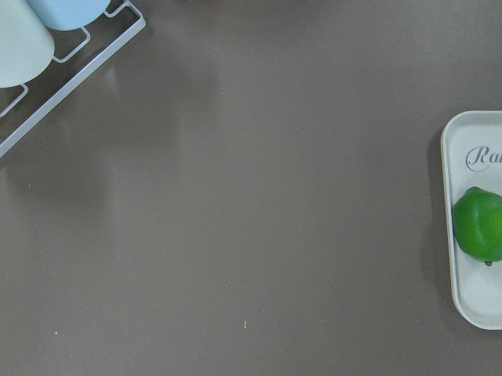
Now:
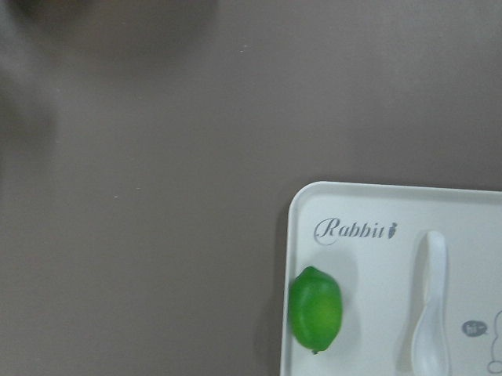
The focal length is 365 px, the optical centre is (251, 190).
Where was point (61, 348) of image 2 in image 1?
[245, 275]
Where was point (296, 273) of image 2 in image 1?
[454, 198]
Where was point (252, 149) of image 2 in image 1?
[396, 87]
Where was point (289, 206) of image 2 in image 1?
[440, 137]
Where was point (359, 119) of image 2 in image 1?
[496, 51]
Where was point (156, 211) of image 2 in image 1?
[315, 149]
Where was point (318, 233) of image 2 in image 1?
[470, 161]
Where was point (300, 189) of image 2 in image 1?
[450, 120]
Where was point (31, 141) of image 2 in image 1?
[199, 96]
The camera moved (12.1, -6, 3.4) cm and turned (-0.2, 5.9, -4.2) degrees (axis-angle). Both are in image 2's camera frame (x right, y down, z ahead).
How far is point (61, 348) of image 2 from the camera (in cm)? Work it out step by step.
Match in image 1: (245, 275)
Lens distortion: small
With the camera's turn undone = (245, 275) rotated by (0.2, -5.9, 4.2) degrees = (201, 272)
Parallax in x = 201 - 61 = 140 px
Pixels from centre = 201 - 251 = -50 px
Depth = (focal length * move right - pixels from centre * move ahead) / parallax = (365 * 12.1 - (-50) * 3.4) / 140 = (4416.5 - (-170)) / 140 = 4586.5 / 140 = 32.8 cm
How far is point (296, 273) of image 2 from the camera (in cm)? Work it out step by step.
Match in image 1: (454, 198)
Lens distortion: small
With the camera's turn undone = (454, 198) rotated by (0.2, -5.9, 4.2) degrees = (406, 209)
Parallax in x = 406 - 296 = 110 px
Pixels from centre = 406 - 251 = 155 px
Depth = (focal length * move right - pixels from centre * move ahead) / parallax = (365 * 12.1 - 155 * 3.4) / 110 = (4416.5 - 527) / 110 = 3889.5 / 110 = 35.4 cm
